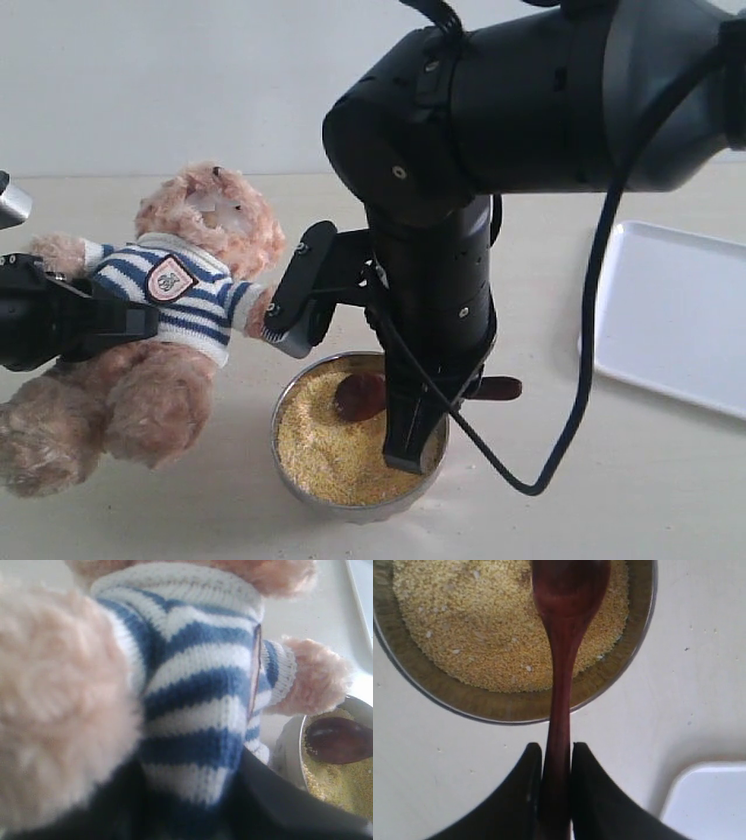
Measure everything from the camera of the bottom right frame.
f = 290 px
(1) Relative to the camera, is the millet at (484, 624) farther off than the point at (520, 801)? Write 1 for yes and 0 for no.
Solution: 1
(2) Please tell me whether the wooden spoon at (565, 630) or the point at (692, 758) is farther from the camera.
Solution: the point at (692, 758)
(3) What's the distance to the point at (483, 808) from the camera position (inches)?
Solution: 2.8 inches
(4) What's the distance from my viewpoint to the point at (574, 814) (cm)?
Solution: 10.1 centimeters
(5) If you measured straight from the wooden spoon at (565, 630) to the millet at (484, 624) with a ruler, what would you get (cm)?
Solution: 6.7 centimeters
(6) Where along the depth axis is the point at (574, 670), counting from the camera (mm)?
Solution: 185 millimeters
